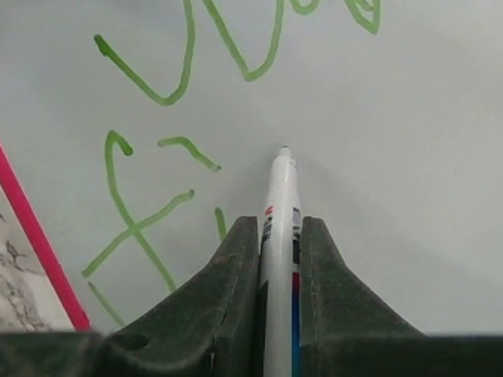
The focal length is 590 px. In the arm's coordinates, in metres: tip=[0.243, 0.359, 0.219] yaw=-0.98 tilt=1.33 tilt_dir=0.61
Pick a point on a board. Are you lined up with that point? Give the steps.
Board: pixel (502, 30)
Spot straight below the gripper: (285, 234)
Gap right in the image ≈ 0.069 m
Gap up in the image ≈ 0.072 m
Image right, in the arm's axes = (cos(yaw), sin(yaw)) = (cos(-0.98), sin(-0.98)) = (0.557, -0.830)
Image up, in the arm's axes = (-sin(yaw), cos(yaw)) = (0.830, 0.557)
Move = gap right * image right + gap up * image up = 0.069 * (0.557, -0.830) + 0.072 * (0.830, 0.557) = (0.098, -0.017) m
Target = tip + move = (0.243, 0.359) + (0.098, -0.017) = (0.341, 0.342) m
Length of the move = sqrt(0.098^2 + (-0.017)^2) = 0.099 m
Lined up (within 0.02 m)? 0.099 >= 0.02, so no
